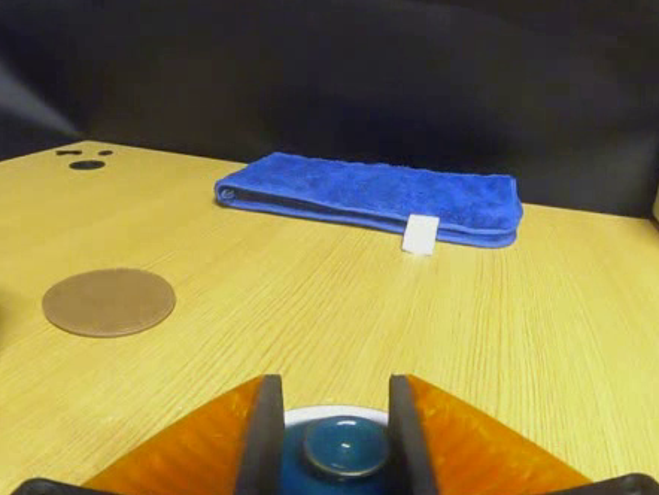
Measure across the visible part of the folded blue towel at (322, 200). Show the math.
Actual size ≈ 37.6 cm
Edges: (214, 190), (520, 220)
Size in the image = √((520 - 214)² + (220 - 190)²) = 307 px
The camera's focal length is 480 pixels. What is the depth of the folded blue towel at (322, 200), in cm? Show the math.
Distance = focal length × actual size / size in the image = 480 × 37.6 / 307 = 58.8 cm
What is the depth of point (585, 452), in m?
0.183
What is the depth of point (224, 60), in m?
0.683
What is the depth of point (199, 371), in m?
0.251
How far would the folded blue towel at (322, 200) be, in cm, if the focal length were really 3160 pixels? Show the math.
Distance = focal length × actual size / size in the image = 3160 × 37.6 / 307 = 387.0 cm
